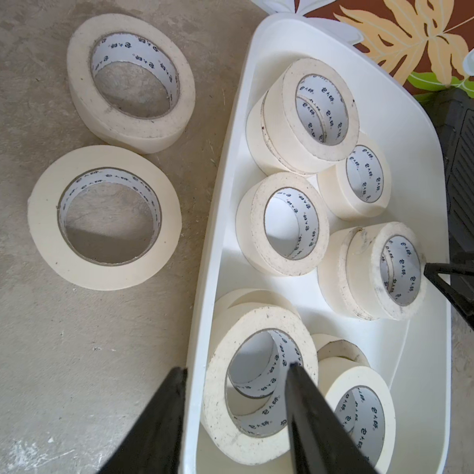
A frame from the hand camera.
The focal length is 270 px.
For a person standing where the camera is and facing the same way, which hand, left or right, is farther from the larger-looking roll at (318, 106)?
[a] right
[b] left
b
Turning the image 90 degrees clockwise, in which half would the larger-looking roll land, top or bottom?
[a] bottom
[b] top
a
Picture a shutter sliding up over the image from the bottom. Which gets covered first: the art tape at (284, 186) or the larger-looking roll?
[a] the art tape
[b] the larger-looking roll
a
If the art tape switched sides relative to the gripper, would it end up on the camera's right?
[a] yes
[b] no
b
